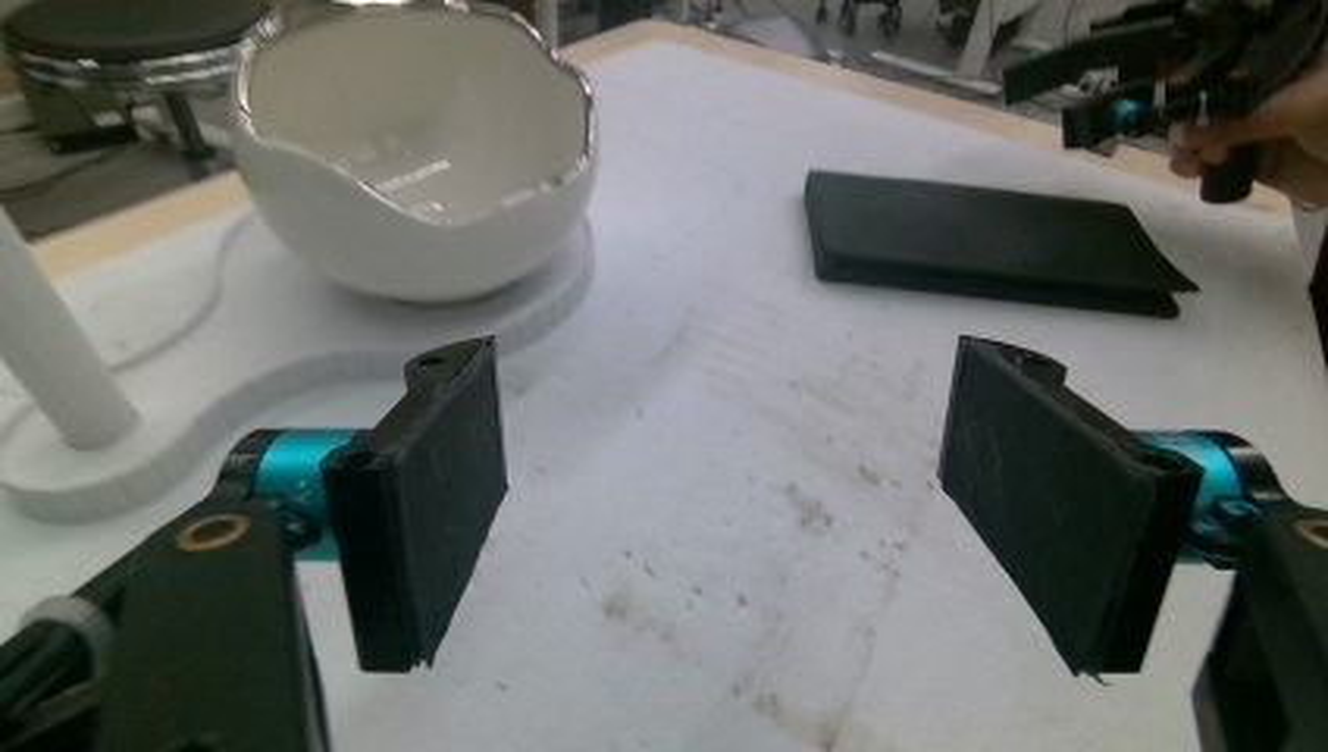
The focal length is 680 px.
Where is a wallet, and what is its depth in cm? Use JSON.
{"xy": [906, 233], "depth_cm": 35.4}
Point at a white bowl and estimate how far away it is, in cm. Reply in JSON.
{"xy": [411, 114], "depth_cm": 30.6}
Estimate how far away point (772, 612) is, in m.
0.21
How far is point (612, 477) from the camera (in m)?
0.24
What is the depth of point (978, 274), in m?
0.34
